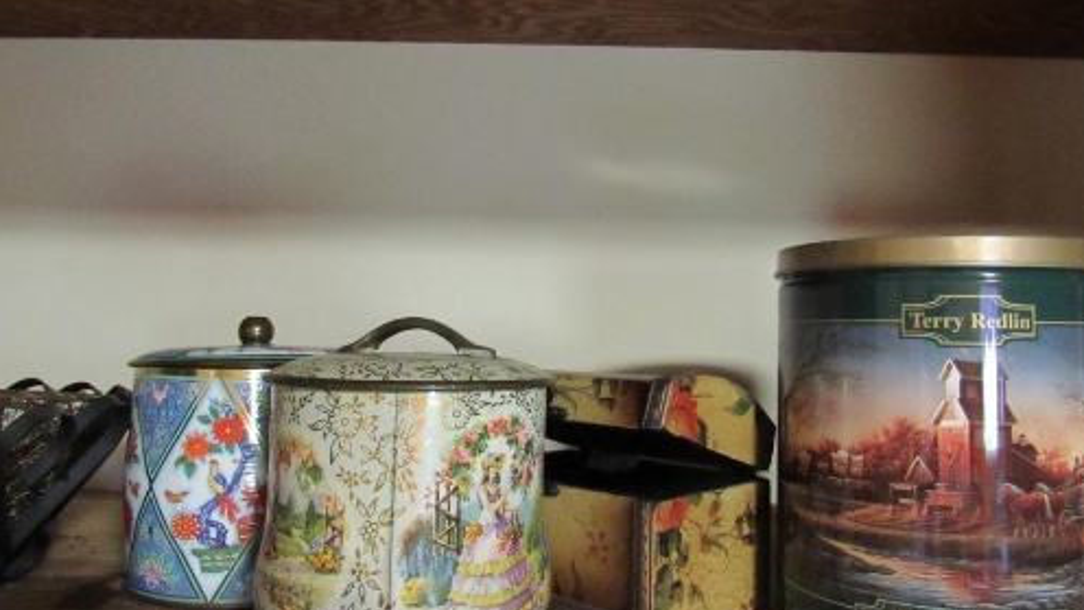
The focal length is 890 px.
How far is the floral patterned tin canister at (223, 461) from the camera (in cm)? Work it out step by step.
Opposite edges: (250, 316), (172, 603)
Physical size ~ 19.0 cm
Size in pixels = sqrt((250 - 172)**2 + (603 - 316)**2) = 297 px
Depth = focal length * physical size / size in pixels = 890 * 19.0 / 297 = 56.9 cm
